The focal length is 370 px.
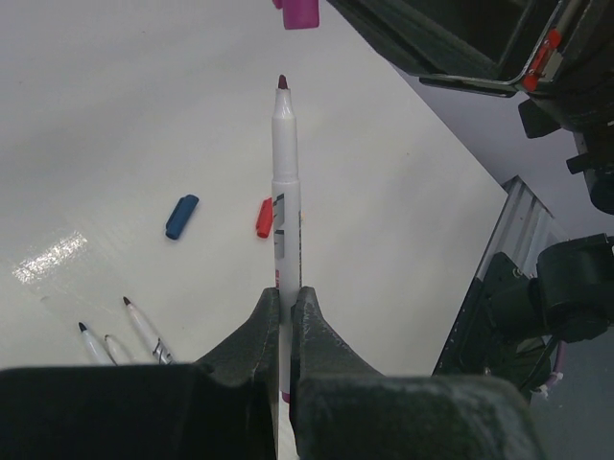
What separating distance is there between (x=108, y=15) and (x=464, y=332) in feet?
1.646

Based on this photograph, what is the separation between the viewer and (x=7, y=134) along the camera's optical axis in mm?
274

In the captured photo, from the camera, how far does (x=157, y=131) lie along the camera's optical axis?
1.110 feet

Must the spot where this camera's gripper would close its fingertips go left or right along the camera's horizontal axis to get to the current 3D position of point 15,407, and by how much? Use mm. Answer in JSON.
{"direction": "left", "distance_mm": 17}

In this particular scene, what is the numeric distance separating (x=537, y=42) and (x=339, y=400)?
0.465 ft

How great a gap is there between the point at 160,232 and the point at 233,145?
4.84 inches

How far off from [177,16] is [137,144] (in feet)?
0.604

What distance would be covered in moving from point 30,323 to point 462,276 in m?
0.438

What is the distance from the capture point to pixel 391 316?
385mm

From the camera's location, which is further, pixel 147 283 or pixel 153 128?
pixel 153 128

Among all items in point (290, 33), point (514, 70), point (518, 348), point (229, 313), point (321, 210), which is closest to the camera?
point (514, 70)

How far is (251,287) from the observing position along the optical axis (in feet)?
1.052

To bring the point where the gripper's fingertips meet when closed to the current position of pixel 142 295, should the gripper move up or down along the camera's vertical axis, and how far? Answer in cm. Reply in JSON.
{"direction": "down", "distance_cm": 2.1}

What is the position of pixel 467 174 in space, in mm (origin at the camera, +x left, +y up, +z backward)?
(-243, 91, -578)

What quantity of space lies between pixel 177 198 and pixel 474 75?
10.15 inches

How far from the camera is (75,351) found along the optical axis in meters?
0.240

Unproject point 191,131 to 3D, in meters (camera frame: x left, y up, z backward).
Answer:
(0.116, 0.097, -0.357)

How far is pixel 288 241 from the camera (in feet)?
0.433

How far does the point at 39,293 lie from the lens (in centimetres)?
24.4

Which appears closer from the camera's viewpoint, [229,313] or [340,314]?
[229,313]

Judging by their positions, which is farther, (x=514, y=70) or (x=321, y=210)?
(x=321, y=210)

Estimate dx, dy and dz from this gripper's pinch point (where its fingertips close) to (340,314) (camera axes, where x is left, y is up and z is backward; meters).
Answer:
(-0.035, -0.053, -0.206)

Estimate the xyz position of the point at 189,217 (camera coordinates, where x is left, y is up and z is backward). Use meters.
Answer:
(0.105, 0.014, -0.319)

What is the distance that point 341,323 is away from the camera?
350 millimetres

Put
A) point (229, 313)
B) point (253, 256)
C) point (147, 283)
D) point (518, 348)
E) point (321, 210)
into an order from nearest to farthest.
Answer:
point (147, 283), point (229, 313), point (253, 256), point (321, 210), point (518, 348)

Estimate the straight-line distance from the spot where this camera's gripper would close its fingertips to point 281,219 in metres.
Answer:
0.035

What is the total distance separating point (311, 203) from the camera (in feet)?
1.293
